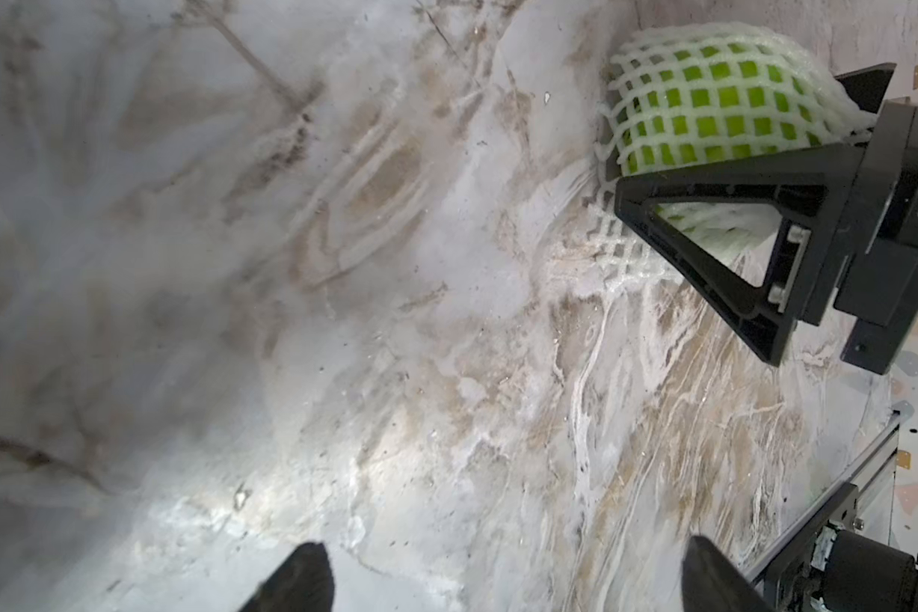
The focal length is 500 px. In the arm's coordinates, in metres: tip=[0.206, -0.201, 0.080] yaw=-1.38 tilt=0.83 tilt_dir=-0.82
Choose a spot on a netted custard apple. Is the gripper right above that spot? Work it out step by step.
Netted custard apple: at (716, 117)
Going straight down, the gripper lands at: (347, 455)
Error right in the image ≈ 0.125 m
Error up in the image ≈ 0.101 m
Image right, in the arm's axes = (cos(yaw), sin(yaw)) = (cos(-1.38), sin(-1.38)) = (0.190, -0.982)
Image up, in the arm's axes = (-sin(yaw), cos(yaw)) = (0.982, 0.190)
Move = error right × image right + error up × image up = 0.125 × (0.190, -0.982) + 0.101 × (0.982, 0.190) = (0.123, -0.104) m
Target = tip + move = (0.206, -0.201) + (0.123, -0.104) = (0.329, -0.305) m
Length of the move = √(0.123² + (-0.104)²) = 0.161 m
Lined up (within 0.02 m)? 0.161 ≥ 0.02, so no
